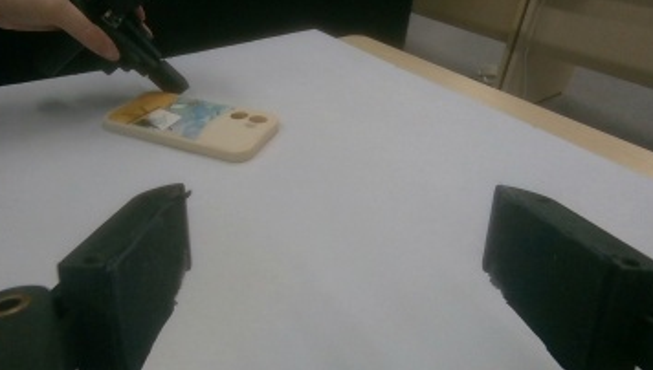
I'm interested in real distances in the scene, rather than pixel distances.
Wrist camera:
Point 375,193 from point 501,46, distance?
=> 2541 mm
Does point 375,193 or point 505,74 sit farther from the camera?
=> point 505,74
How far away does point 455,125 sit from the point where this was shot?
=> 423 mm
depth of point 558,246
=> 82 mm
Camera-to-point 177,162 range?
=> 347 mm
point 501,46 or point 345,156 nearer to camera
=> point 345,156
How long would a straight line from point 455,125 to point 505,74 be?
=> 1530 mm
